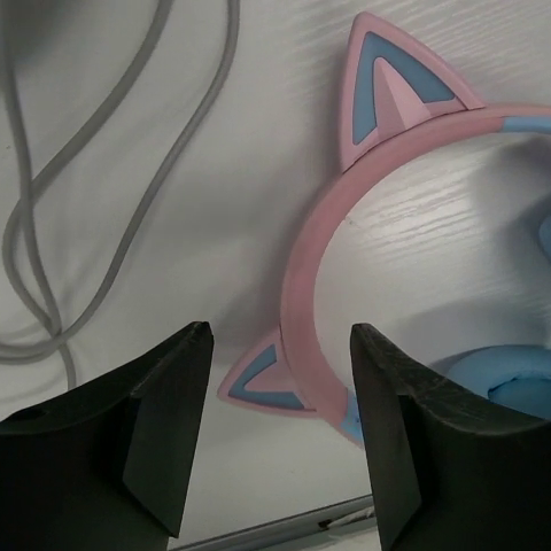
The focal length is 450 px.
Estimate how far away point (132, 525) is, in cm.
8.4
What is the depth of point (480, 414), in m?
0.073
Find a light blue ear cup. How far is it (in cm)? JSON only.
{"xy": [538, 381], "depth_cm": 21.2}
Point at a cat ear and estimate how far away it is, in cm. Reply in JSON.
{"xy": [261, 383], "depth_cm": 21.0}
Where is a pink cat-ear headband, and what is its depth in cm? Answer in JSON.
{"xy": [409, 106], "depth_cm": 15.6}
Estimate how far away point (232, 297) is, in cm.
21.7
